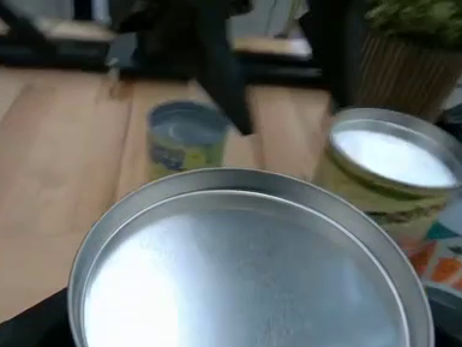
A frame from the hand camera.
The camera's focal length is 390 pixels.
| the green spaghetti sauce can near (187, 125) up/down from approach axis (gripper frame) | Up by 1.8 centimetres. |
| the green spaghetti sauce can near (187, 125) side relative to gripper (left/right) | Left. |
| delta to the Tomato can near (395, 166) (gripper frame) | Right by 8.2 centimetres, up by 1.6 centimetres, forward by 8.1 centimetres. |
